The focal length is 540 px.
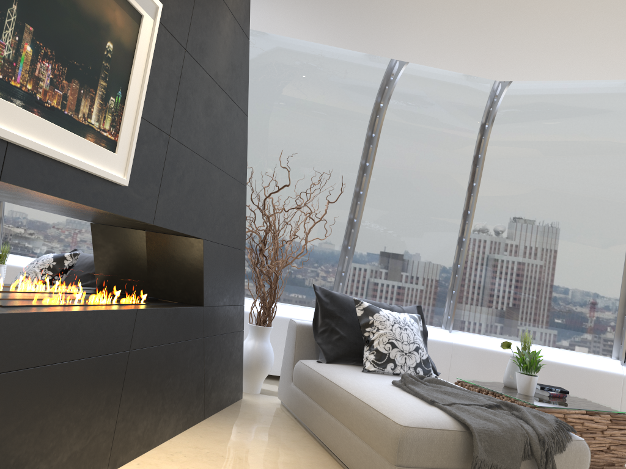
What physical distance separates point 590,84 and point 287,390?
150 inches

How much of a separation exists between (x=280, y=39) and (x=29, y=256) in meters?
3.40

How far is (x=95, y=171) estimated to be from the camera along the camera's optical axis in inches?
80.2

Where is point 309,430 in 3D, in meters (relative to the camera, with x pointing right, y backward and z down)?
(-0.03, -3.68, 1.33)

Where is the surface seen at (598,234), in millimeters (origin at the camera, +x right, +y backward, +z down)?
(2813, -5348, -3)

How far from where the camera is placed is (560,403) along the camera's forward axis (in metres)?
3.93

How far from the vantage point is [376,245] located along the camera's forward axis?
585 cm

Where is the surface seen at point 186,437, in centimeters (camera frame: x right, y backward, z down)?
(-74, -317, 119)

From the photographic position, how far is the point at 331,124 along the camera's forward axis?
217 inches

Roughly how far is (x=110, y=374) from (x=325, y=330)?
1.99m

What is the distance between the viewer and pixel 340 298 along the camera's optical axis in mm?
4223

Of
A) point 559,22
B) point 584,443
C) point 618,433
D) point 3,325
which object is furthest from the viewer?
point 618,433

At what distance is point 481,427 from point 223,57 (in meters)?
2.40

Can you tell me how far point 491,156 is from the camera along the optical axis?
5.67 metres

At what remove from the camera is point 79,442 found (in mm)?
2216

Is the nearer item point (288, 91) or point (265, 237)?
point (265, 237)

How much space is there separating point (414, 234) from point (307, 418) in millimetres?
2761

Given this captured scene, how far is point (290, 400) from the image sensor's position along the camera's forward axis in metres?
4.09

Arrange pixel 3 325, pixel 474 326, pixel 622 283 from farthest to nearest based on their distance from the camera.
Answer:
pixel 474 326, pixel 622 283, pixel 3 325

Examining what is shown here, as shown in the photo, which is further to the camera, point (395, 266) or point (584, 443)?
point (395, 266)

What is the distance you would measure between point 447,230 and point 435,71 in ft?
5.56

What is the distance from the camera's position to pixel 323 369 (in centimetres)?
377
